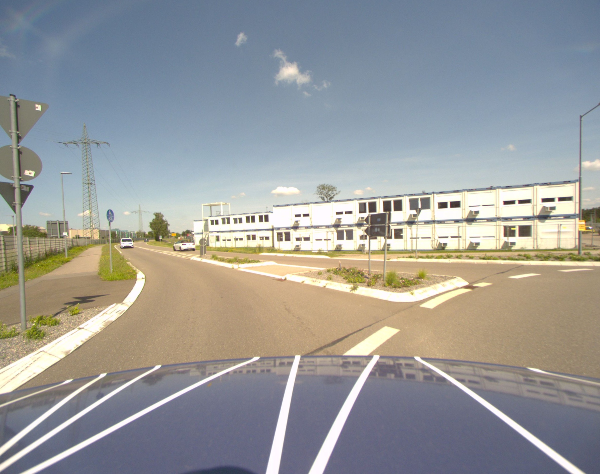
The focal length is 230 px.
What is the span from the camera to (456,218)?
848 inches

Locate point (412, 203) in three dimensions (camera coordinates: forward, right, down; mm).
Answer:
(28156, 13451, -4059)

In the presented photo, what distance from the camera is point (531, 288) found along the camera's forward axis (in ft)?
21.3

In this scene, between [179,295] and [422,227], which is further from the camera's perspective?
[422,227]

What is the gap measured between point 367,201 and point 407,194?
12.5ft

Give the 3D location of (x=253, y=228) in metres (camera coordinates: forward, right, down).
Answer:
(37.34, -7.50, -1.34)

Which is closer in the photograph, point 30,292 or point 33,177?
point 33,177

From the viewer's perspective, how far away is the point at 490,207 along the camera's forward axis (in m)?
20.6

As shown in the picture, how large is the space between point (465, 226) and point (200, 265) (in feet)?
73.6

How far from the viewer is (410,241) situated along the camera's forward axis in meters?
22.9

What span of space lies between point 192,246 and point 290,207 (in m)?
13.0

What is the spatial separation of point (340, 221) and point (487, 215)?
13.0 metres

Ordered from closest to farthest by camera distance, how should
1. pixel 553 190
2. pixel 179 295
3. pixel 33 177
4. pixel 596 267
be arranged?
pixel 33 177
pixel 179 295
pixel 596 267
pixel 553 190

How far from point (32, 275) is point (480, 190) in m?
31.2

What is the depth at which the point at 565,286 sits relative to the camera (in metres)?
6.65

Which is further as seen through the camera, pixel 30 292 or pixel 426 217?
pixel 426 217

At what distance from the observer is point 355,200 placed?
24.8m

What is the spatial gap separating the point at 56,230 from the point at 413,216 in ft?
153

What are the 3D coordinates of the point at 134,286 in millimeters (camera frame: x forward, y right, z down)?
(8357, -6007, 1797)

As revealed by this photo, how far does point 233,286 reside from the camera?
807cm

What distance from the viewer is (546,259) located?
476 inches

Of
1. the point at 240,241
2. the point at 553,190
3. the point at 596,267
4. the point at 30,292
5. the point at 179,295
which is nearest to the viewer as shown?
the point at 179,295

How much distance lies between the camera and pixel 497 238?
20.4m
